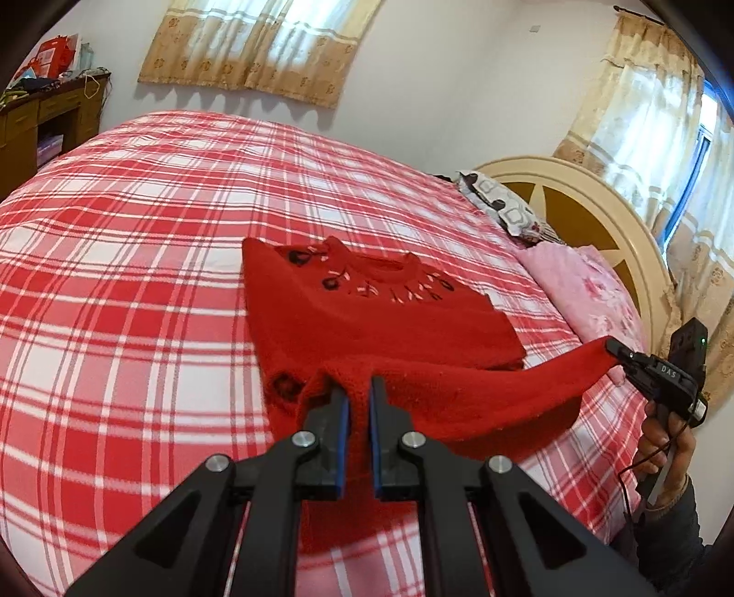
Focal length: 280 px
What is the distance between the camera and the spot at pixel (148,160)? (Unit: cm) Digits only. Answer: 39.2
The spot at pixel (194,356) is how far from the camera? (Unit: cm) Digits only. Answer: 20.7
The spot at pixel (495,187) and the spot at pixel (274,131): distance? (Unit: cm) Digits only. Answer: 103.9
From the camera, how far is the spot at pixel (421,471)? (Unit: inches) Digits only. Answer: 2.6
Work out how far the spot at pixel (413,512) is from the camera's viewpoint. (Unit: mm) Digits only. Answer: 175
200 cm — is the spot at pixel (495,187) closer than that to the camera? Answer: Yes
